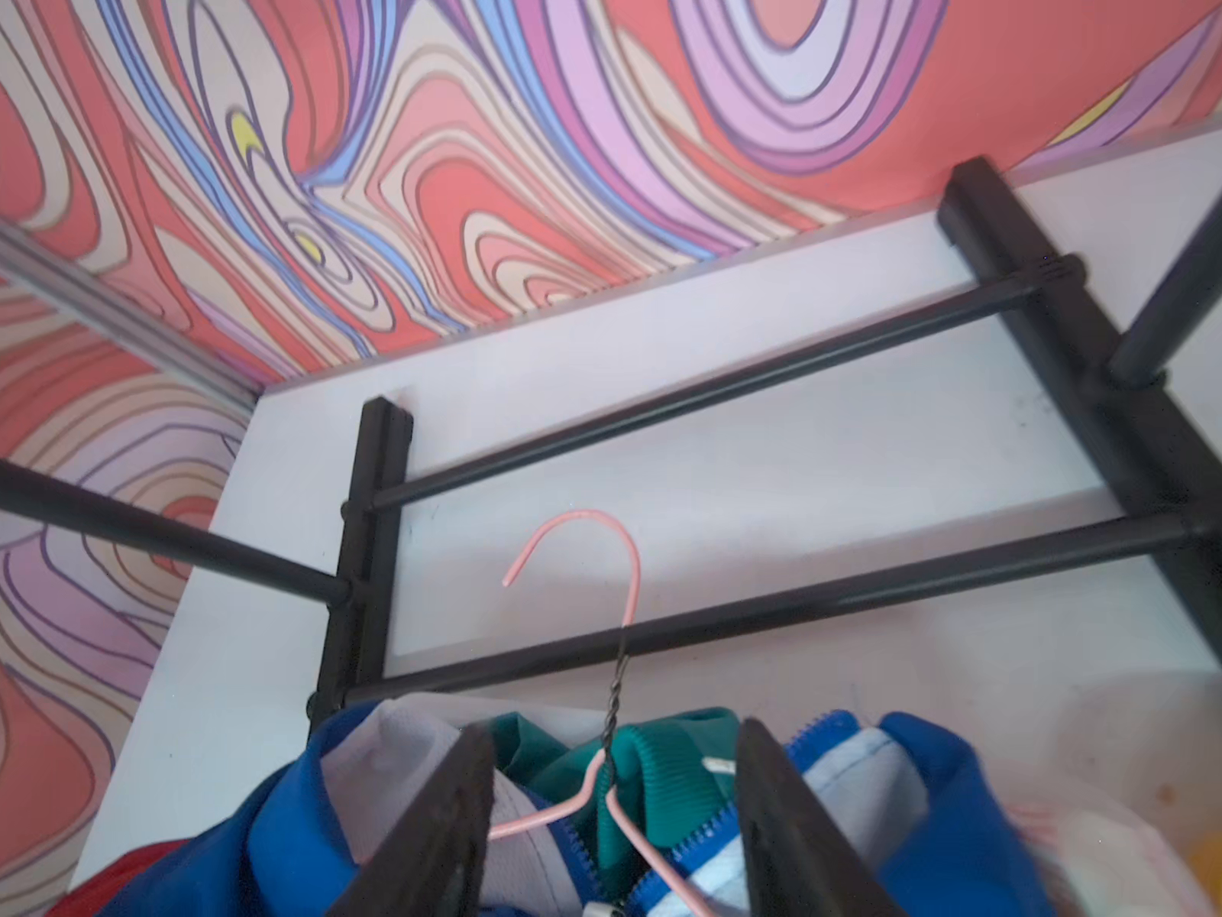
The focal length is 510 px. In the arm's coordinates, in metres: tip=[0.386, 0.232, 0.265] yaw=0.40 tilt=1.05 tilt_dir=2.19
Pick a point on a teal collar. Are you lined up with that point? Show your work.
Teal collar: at (663, 753)
Spot straight below the gripper: (774, 779)
Gap right in the image: about -0.022 m
Gap up in the image: about 0.005 m
Image right, in the arm's axes = (cos(yaw), sin(yaw)) = (cos(0.40), sin(0.40)) = (0.921, 0.389)
Image up, in the arm's axes = (-sin(yaw), cos(yaw)) = (-0.389, 0.921)
Move = gap right * image right + gap up * image up = -0.022 * (0.921, 0.389) + 0.005 * (-0.389, 0.921) = (-0.022, -0.004) m
Goal = tip + move = (0.386, 0.232) + (-0.022, -0.004) = (0.364, 0.228) m
Length of the move = sqrt((-0.022)^2 + (-0.004)^2) = 0.022 m
Lined up (within 0.02 m)? 0.022 >= 0.02, so no
